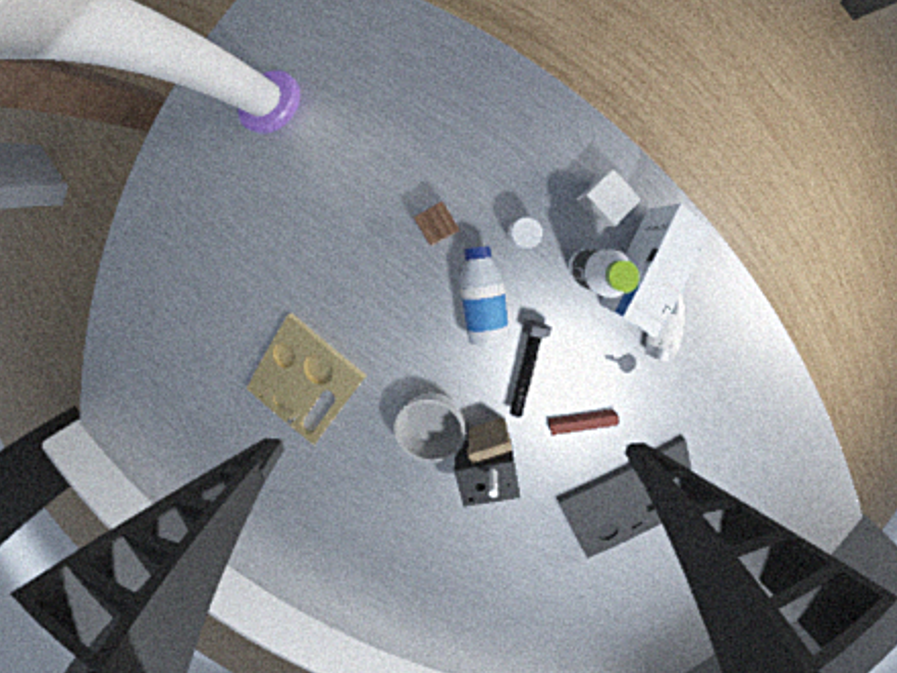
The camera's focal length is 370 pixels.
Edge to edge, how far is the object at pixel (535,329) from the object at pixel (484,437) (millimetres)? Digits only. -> 12
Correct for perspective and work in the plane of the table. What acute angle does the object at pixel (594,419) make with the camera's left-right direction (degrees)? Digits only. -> 8
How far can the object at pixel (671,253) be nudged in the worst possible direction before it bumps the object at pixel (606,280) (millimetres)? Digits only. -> 11
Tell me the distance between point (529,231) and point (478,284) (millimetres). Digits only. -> 79
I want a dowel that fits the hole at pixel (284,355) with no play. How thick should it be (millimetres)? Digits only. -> 35
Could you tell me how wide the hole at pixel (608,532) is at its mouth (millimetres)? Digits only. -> 38
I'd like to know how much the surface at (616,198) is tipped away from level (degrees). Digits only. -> 0
